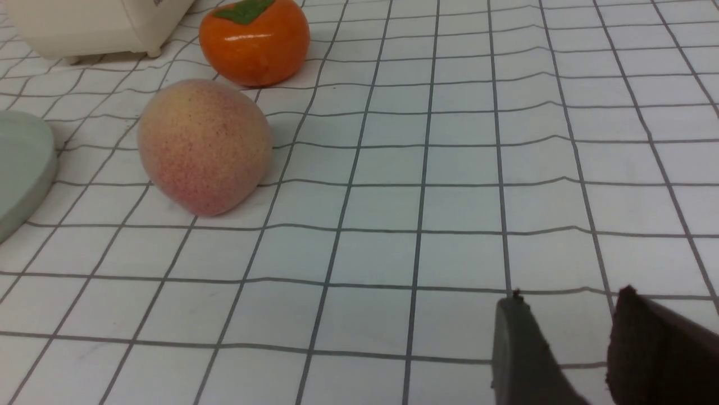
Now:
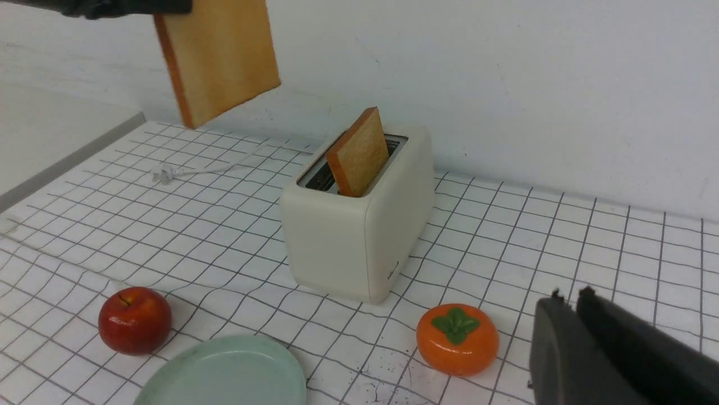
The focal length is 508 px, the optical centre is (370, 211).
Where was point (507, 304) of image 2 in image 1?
[322, 18]
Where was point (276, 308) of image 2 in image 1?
[18, 95]
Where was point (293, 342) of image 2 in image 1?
[45, 116]
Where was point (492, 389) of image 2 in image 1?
[314, 86]
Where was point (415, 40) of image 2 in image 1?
out of view
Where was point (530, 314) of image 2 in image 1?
[350, 20]
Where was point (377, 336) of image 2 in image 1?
[160, 81]
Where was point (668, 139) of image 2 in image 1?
out of view
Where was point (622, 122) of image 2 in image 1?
out of view
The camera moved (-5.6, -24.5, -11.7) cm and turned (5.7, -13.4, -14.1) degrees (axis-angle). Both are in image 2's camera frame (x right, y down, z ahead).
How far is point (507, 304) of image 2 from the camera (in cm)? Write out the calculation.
Match in image 1: (322, 18)
Lens distortion: small
Without the rotation = (322, 18) rotated by (-5.7, 13.4, 14.1) degrees = (482, 80)
Disparity in y = 80 - 304 = -224 px
Pixels from centre = 80 - 211 = -131 px
Depth = (focal length * move down - pixels from centre * move ahead) / disparity = (508 * (-24.5) - (-131) * (-11.7)) / (-224) = (-12446 - 1532.7) / (-224) = -13978.7 / (-224) = 62.4 cm
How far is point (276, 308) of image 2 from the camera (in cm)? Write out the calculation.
Match in image 1: (18, 95)
Lens distortion: small
Without the rotation = (18, 95) rotated by (-5.7, 13.4, 14.1) degrees = (203, 99)
Disparity in y = 99 - 308 = -209 px
Pixels from centre = 99 - 211 = -112 px
Depth = (focal length * move down - pixels from centre * move ahead) / disparity = (508 * (-24.5) - (-112) * (-11.7)) / (-209) = (-12446 - 1310.4) / (-209) = -13756.4 / (-209) = 65.8 cm
